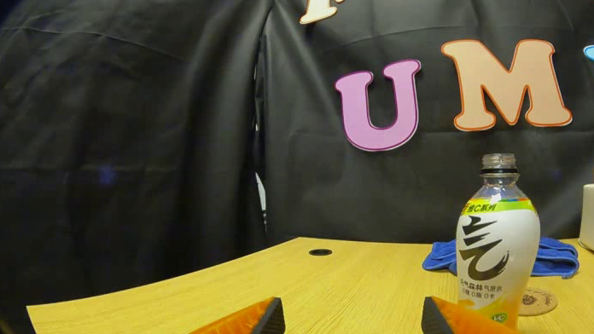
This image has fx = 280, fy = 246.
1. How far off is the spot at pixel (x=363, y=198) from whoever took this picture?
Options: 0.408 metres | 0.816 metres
0.816 metres
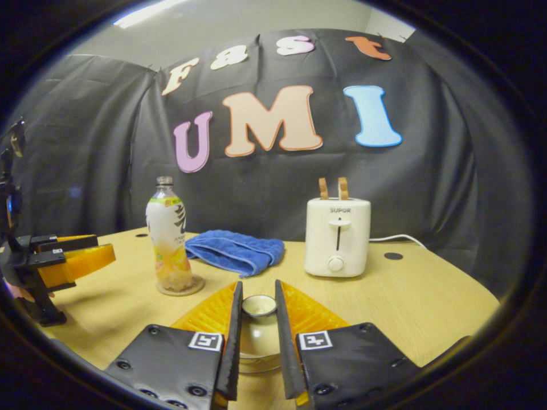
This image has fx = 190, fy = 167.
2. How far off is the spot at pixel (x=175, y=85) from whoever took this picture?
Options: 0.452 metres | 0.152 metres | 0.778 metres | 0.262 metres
0.778 metres
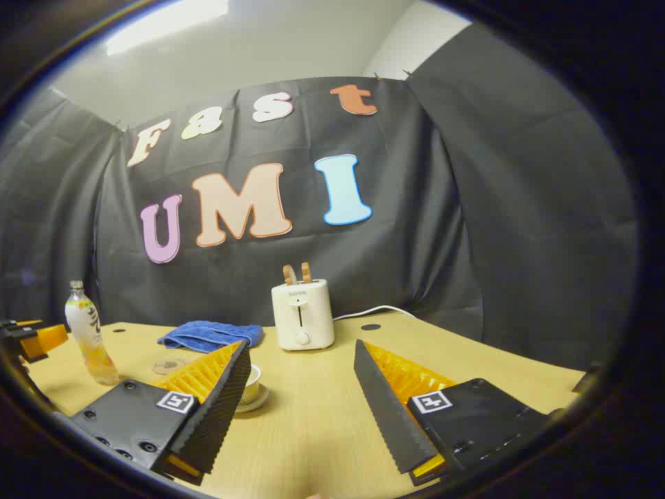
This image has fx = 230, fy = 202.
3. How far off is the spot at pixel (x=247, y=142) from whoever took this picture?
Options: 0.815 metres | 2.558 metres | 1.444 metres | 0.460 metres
0.815 metres
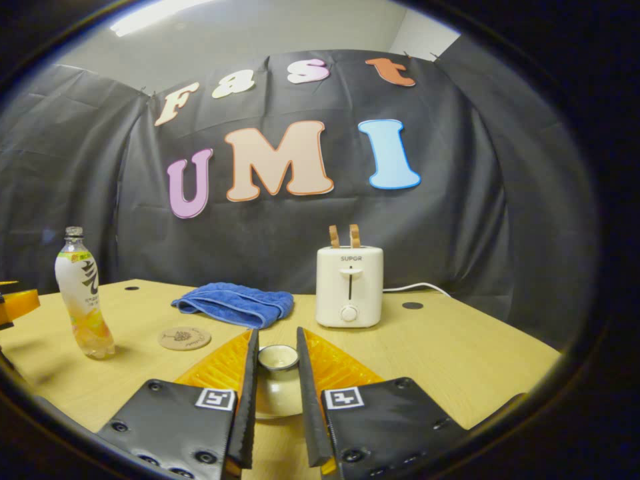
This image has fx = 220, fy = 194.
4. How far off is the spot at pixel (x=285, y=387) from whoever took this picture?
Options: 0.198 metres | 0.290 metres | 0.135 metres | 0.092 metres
0.092 metres
